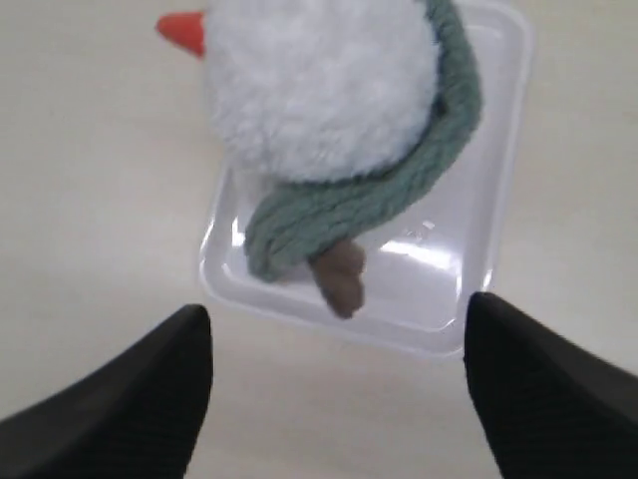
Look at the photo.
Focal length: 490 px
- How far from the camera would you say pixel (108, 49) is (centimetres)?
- 38.3 cm
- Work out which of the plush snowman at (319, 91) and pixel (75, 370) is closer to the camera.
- the plush snowman at (319, 91)
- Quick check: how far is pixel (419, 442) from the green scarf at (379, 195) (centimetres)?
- 19.9 cm
